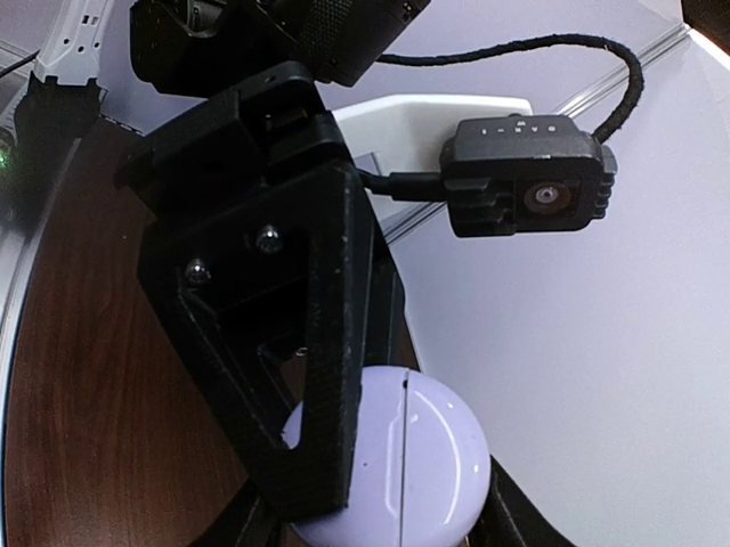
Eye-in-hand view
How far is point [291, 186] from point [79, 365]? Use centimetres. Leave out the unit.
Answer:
36.4
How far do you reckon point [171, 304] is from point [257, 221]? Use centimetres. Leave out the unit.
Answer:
3.2
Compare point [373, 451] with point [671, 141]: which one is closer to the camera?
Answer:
point [373, 451]
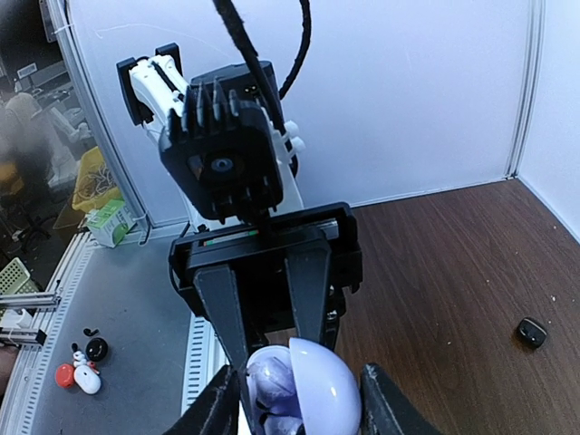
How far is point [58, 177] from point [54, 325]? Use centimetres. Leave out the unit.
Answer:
79.5
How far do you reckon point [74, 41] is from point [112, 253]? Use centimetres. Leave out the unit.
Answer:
50.8
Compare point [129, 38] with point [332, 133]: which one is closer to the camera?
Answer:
point [129, 38]
